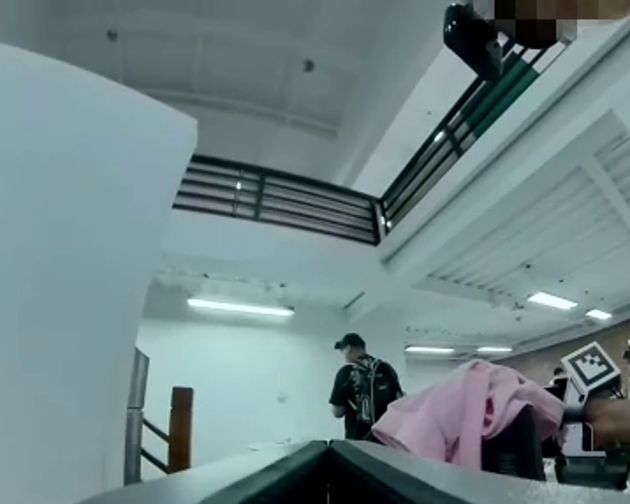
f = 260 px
- Is pixel (574, 330) more remote from the camera than pixel (488, 263)?
- yes
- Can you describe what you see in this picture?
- I see a tall white-walled indoor space with an upper-level railing, a person in a black cap wearing a backpack, a pink cloth, and a white cube with a black-and-white marker at the right.
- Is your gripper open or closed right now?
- My gripper looks closed, with its dark jaws meeting at the bottom of the view.
- quick q: pixel (454, 335) farther from cam than the pink garment at (456, 418)?
- yes
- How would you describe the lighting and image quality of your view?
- Brightly lit, slightly soft, with a cool tint.
